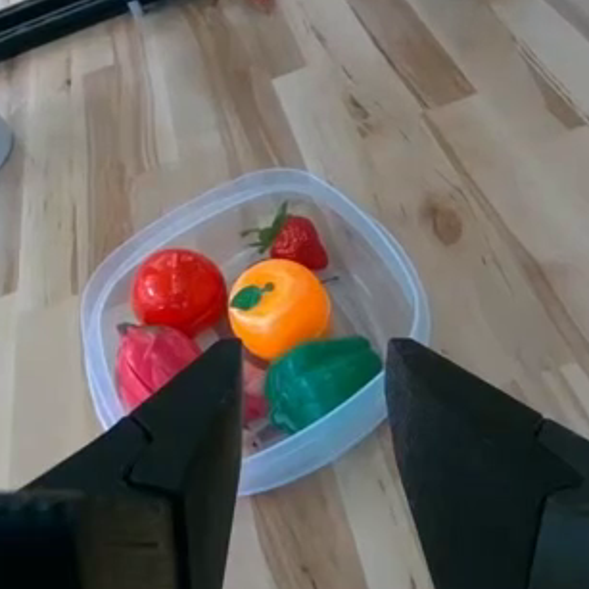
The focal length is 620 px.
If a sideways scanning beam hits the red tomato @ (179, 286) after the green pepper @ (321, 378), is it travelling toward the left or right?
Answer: Left.
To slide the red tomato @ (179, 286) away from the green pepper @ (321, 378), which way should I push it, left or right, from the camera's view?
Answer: Left.
